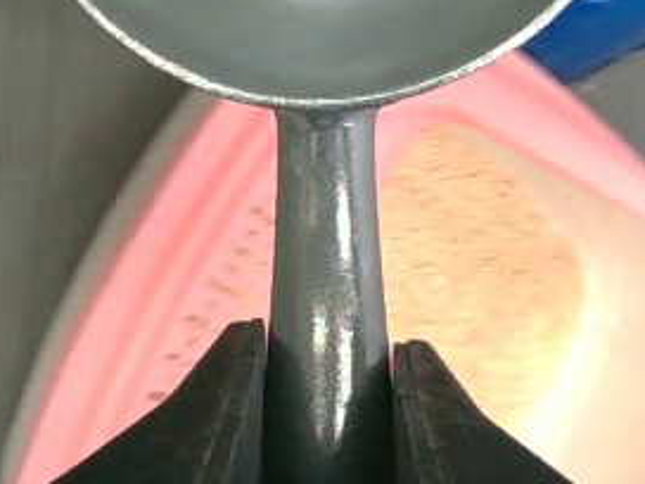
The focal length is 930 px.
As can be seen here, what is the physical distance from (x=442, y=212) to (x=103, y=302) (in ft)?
0.720

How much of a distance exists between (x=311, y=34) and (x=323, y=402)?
0.051 m

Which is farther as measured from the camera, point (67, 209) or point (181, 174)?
point (67, 209)

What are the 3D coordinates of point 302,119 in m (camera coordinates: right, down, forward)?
(-0.003, -0.017, 0.127)

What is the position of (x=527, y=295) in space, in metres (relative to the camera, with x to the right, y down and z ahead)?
(0.114, 0.030, 0.514)

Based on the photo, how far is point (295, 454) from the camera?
5.14 inches

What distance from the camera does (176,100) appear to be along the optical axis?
369 mm

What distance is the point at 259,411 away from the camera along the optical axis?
127 mm

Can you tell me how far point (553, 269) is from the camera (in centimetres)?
52.0

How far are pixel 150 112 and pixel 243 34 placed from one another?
0.246m

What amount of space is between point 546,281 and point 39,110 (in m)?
0.300

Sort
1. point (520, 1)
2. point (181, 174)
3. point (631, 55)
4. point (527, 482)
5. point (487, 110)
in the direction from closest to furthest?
point (527, 482) < point (520, 1) < point (181, 174) < point (487, 110) < point (631, 55)

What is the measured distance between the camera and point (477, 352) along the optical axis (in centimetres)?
50.4

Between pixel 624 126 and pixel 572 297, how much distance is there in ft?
0.339

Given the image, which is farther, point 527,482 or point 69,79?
point 69,79

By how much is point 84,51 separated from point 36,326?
0.350 feet

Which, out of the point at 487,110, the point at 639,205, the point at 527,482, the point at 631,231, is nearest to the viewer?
the point at 527,482

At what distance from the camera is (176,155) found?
0.950 feet

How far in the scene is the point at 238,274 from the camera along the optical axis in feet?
0.973

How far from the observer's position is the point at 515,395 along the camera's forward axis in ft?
1.748

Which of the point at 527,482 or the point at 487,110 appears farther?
the point at 487,110

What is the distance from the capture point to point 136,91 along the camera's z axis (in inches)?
14.15

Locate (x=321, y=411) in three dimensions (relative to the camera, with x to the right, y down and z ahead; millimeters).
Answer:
(0, 24, 131)
